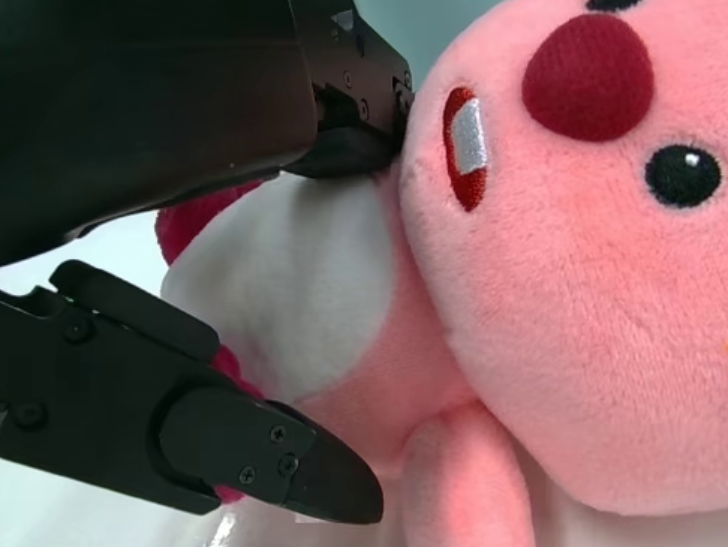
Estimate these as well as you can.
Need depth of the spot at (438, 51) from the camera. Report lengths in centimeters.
approx. 27.8 centimeters
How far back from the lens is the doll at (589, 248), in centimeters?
approx. 9.7 centimeters
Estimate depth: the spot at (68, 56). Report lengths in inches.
approx. 2.4 inches
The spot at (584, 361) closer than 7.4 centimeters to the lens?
no
